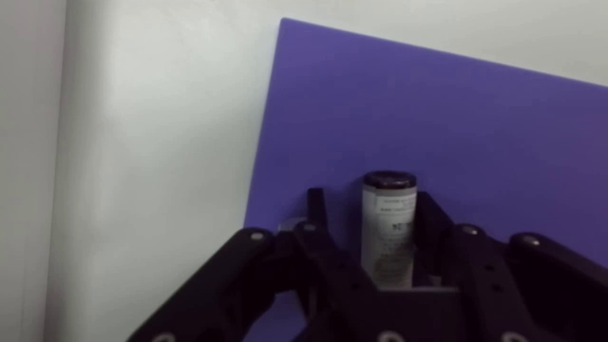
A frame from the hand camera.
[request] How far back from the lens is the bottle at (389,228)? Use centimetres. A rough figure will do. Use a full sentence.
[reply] The bottle at (389,228) sits 15 centimetres from the camera.
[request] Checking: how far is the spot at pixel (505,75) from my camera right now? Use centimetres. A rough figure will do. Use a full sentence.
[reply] In this image, the depth of the spot at pixel (505,75) is roughly 16 centimetres.
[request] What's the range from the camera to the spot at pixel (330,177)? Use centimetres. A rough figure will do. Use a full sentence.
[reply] The depth of the spot at pixel (330,177) is 17 centimetres.
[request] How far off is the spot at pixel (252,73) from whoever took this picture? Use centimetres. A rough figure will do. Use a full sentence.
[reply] The estimated depth of the spot at pixel (252,73) from the camera is 16 centimetres.
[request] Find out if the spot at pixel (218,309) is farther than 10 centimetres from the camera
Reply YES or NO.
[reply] NO
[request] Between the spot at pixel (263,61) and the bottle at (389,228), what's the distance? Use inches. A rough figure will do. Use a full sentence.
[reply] The actual distance between the spot at pixel (263,61) and the bottle at (389,228) is close to 4 inches.
